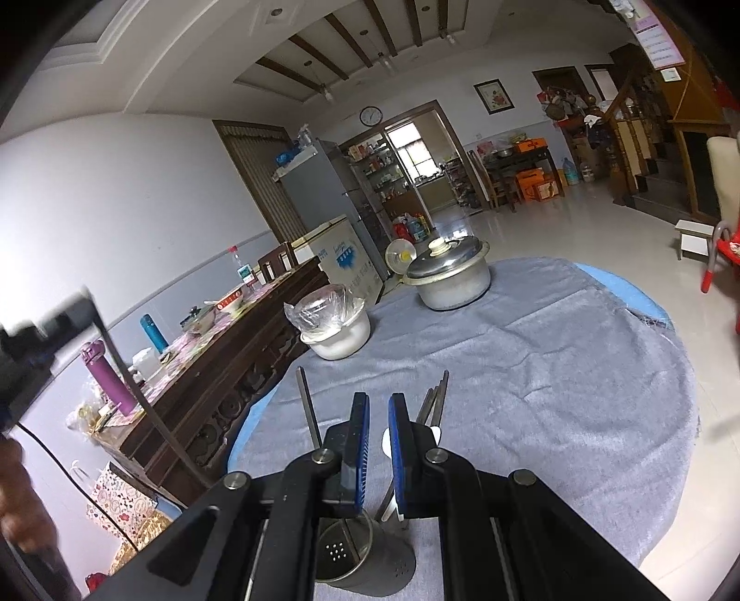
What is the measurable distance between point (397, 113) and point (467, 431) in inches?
194.34

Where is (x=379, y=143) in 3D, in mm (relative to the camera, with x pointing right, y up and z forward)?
(81, 3117, 4120)

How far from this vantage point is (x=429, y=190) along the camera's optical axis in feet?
15.159

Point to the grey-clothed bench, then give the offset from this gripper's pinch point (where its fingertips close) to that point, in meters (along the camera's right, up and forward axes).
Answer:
(555, 379), offset (0.243, -0.036, 0.194)

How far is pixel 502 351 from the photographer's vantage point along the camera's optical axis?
429 mm

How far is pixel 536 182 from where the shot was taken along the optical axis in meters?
3.207

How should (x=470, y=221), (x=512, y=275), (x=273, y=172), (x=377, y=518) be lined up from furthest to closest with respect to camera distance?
(x=470, y=221), (x=273, y=172), (x=512, y=275), (x=377, y=518)

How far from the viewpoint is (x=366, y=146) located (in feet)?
13.713

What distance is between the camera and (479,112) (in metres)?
3.359

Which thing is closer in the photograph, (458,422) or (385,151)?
(458,422)

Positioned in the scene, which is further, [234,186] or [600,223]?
[234,186]

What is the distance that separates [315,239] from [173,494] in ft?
6.170

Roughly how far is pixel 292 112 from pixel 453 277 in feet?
14.055

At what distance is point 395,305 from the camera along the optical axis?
80.7 centimetres

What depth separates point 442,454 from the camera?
7.9 centimetres

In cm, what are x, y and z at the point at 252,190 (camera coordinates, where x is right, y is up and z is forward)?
(-124.9, 138.2, 247.3)

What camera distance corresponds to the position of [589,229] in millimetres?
1871

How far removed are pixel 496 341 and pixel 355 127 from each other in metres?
4.876
